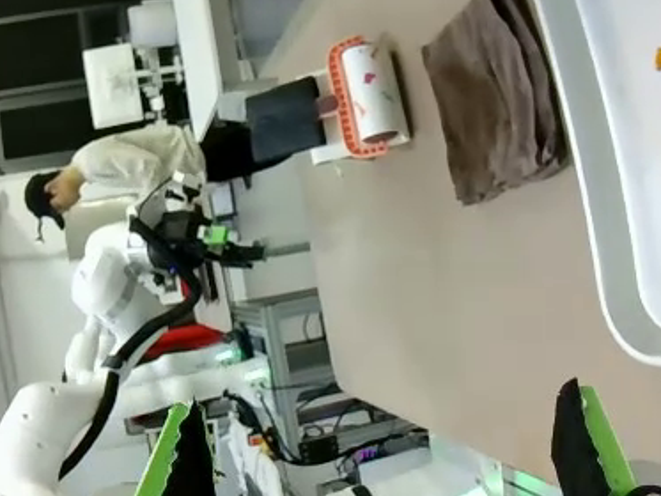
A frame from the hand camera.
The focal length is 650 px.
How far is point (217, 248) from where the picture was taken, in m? 0.899 metres
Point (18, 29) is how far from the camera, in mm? 5645 millimetres
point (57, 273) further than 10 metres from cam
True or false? false
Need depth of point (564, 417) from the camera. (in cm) 13.7 centimetres
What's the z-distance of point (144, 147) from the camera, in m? 2.596 metres
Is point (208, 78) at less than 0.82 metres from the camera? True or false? false
